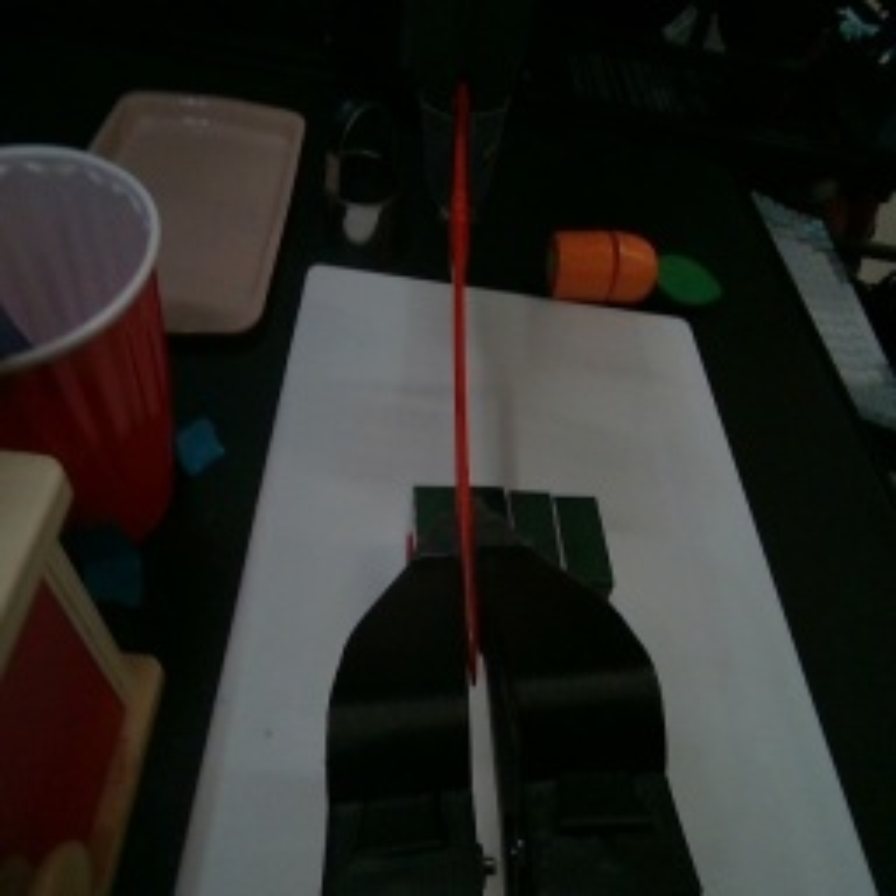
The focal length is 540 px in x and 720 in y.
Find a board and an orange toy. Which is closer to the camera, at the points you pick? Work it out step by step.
Board: at (365, 407), depth ≈ 30.9 cm
Orange toy: at (603, 260), depth ≈ 37.4 cm
Compare the depths: 30.9 < 37.4
Closer to the camera: board
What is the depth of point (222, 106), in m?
0.447
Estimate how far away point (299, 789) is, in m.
0.202
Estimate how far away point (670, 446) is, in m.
0.322
